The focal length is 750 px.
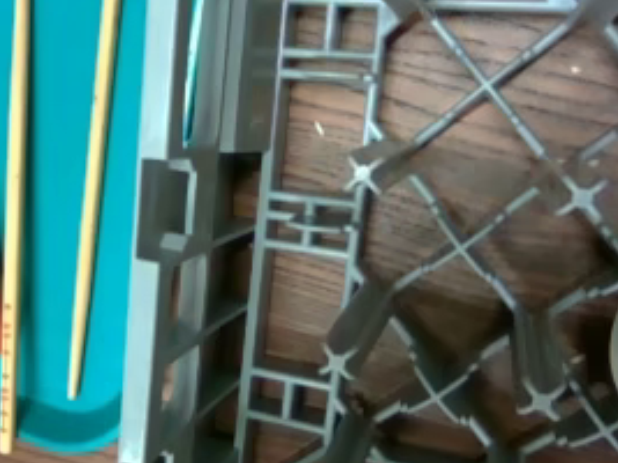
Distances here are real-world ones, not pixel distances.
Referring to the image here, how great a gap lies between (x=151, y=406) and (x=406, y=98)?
14.3 centimetres

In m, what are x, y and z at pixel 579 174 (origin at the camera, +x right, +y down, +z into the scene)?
(0.076, -0.016, 0.236)

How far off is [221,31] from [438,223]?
0.354 ft

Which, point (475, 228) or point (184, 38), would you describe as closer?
point (184, 38)

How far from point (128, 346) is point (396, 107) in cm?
13.3

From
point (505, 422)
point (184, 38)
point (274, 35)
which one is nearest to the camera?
point (184, 38)

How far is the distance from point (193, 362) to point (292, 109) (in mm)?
104

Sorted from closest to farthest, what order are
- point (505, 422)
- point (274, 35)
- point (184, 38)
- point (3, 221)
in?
point (184, 38)
point (274, 35)
point (505, 422)
point (3, 221)

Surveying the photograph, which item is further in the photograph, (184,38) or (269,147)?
(269,147)

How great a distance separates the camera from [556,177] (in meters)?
0.237

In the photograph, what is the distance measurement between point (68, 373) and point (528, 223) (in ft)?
0.677

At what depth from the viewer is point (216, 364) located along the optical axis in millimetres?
282

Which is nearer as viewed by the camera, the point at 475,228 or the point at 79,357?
the point at 475,228

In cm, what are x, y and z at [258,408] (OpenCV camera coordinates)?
(-2.1, 7.1, 30.1)

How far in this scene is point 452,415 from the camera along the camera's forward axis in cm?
26.9

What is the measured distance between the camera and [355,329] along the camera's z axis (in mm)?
229

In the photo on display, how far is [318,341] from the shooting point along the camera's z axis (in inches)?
11.88

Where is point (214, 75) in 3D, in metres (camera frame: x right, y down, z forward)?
(-0.030, -0.048, 0.235)

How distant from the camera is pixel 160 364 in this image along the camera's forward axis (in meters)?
0.221

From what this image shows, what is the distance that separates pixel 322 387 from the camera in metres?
0.294

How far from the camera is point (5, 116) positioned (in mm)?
324

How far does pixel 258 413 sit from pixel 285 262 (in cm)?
6.1

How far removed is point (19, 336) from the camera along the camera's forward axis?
32.7 centimetres
